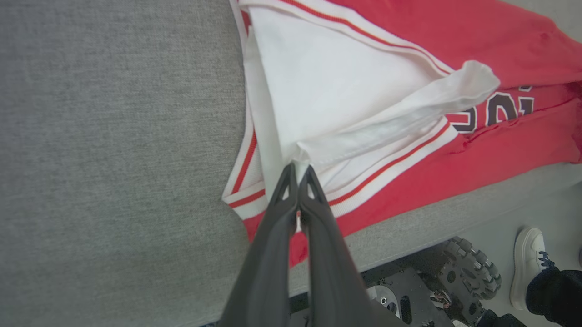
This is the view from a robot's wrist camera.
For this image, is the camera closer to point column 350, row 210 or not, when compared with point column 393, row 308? yes
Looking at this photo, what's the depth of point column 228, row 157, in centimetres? ~13 centimetres
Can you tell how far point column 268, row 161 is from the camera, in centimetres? ~13 centimetres
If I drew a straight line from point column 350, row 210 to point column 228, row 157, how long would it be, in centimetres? ~8 centimetres
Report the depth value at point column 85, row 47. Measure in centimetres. ~10 centimetres
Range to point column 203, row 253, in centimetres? ~13 centimetres
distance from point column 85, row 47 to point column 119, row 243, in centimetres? ~10 centimetres
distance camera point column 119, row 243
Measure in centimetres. ~11 centimetres
